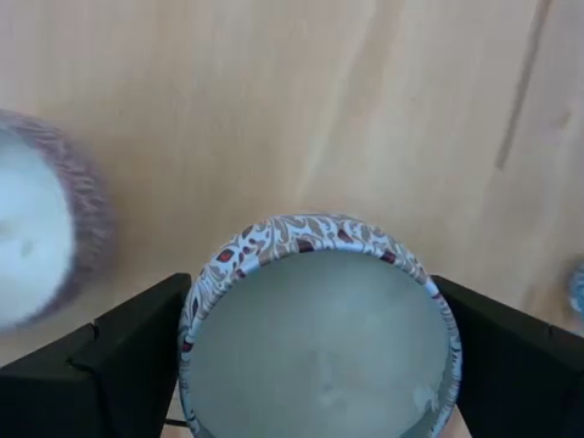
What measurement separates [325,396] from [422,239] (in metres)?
0.241

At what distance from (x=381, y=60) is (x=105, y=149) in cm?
20.7

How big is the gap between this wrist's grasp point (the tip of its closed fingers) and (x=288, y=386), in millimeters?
35

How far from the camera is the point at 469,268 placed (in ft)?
1.003

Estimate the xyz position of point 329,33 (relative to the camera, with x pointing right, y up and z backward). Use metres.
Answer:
(0.026, 0.131, -0.280)

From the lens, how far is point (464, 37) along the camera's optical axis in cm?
28.8

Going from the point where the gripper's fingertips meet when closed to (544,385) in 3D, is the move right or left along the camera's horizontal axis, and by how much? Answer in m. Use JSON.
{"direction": "right", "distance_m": 0.037}

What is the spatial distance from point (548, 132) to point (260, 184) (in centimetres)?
21.7

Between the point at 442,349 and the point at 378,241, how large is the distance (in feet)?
0.093

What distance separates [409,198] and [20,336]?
0.307 metres

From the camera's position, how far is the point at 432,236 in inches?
11.85

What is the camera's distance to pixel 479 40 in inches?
11.39

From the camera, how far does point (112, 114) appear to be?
27.1 cm

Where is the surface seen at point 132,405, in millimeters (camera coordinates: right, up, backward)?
(-29, -34, -70)

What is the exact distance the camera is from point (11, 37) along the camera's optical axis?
260 mm

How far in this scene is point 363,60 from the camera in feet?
0.930

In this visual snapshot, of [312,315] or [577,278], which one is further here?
[577,278]

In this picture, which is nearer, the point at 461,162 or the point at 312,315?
the point at 312,315

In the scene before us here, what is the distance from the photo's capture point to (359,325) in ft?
0.266

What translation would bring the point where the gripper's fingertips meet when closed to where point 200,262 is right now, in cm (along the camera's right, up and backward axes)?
(-7.2, -1.2, -17.8)

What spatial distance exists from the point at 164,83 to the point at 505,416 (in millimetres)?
271

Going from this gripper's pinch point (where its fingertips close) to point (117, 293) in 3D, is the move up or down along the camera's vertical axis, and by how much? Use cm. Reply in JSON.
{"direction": "down", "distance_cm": 3.5}

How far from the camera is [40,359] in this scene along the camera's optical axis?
5.9 cm

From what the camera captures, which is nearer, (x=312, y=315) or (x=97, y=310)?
(x=312, y=315)

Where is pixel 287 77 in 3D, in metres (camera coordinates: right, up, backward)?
(-0.003, 0.100, -0.280)
